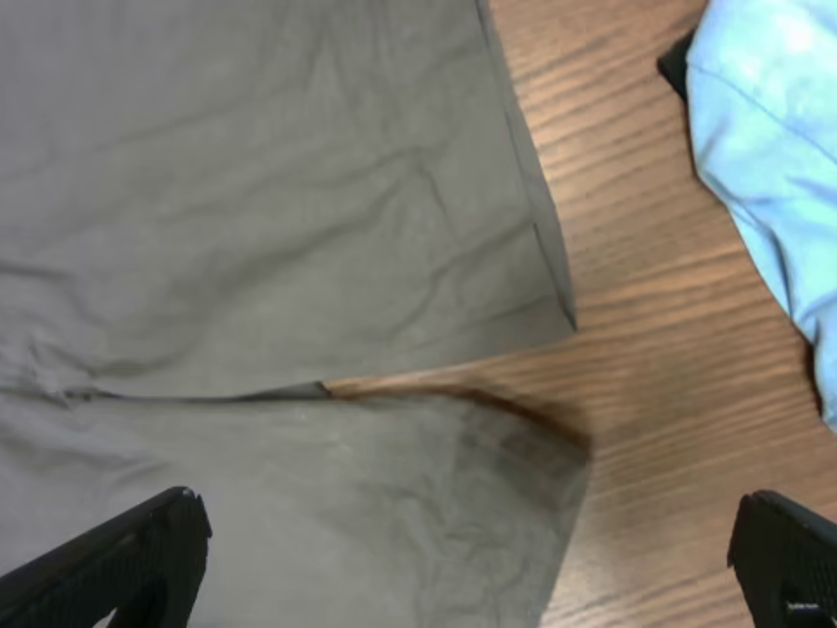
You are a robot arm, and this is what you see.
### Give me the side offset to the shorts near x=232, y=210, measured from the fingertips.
left by 5.2 in

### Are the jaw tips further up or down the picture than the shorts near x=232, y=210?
down

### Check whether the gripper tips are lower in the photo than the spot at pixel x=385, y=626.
no

